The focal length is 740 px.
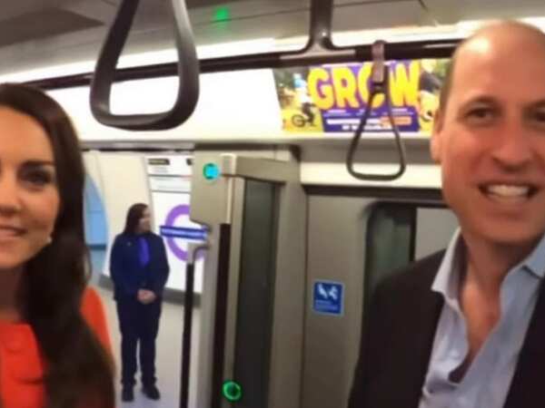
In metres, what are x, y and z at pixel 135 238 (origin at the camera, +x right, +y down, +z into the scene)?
(-0.91, 0.23, 4.89)

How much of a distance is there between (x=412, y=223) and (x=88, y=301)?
6.09 feet

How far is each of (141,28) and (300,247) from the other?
4.01 ft

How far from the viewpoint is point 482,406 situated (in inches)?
43.1

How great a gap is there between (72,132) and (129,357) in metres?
3.77

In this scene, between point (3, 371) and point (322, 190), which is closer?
point (3, 371)

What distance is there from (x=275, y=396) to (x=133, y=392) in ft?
6.36

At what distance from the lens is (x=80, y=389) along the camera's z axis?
1.43 m

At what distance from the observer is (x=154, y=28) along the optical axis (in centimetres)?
295

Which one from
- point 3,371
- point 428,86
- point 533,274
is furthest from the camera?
point 428,86

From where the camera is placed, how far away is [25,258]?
135 cm

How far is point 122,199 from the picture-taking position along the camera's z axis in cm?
518

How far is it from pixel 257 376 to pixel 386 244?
33.8 inches

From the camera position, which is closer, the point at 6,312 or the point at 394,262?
the point at 6,312

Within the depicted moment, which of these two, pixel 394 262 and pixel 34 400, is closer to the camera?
pixel 34 400

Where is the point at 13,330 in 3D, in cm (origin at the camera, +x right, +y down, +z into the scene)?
(-50, 24, 143)

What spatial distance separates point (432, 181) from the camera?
301 cm

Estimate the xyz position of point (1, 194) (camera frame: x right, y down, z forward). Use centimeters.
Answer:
(-47, -2, 129)

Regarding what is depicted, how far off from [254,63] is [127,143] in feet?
6.85

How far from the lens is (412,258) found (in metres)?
3.23

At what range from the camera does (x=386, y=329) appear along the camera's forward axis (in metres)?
1.35

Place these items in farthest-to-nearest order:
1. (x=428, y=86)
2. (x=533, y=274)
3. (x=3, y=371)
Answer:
(x=428, y=86) > (x=3, y=371) > (x=533, y=274)

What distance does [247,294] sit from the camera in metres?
3.35
